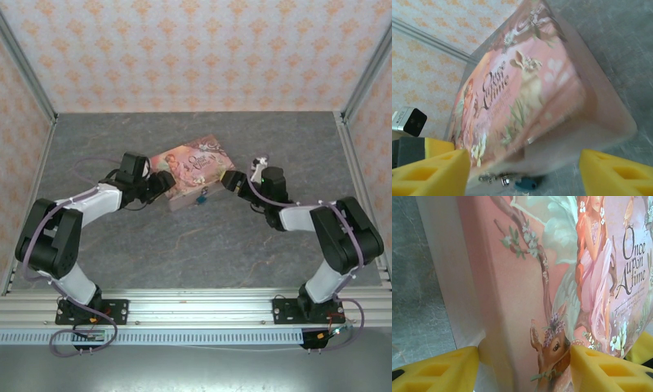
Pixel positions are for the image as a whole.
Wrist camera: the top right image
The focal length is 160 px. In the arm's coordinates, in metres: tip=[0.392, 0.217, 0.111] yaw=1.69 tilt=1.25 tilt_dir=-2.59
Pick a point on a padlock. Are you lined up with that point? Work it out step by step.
Padlock: at (525, 184)
Where the gripper would land if lowered straight down: (534, 158)
Error right in the picture: about -0.083 m
Error up in the picture: about -0.005 m
Picture right, in the arm's axes = (cos(yaw), sin(yaw)) = (cos(1.69), sin(1.69)) = (-0.119, 0.993)
Picture up, in the arm's axes = (-sin(yaw), cos(yaw)) = (-0.993, -0.119)
Move = error right * picture right + error up * picture up = -0.083 * (-0.119, 0.993) + (-0.005) * (-0.993, -0.119) = (0.015, -0.082) m
New position = tip + move = (0.392, 0.217) + (0.015, -0.082) = (0.407, 0.135) m
Length of the move = sqrt(0.015^2 + (-0.082)^2) = 0.083 m
Lined up (within 0.02 m)? 0.083 >= 0.02, so no
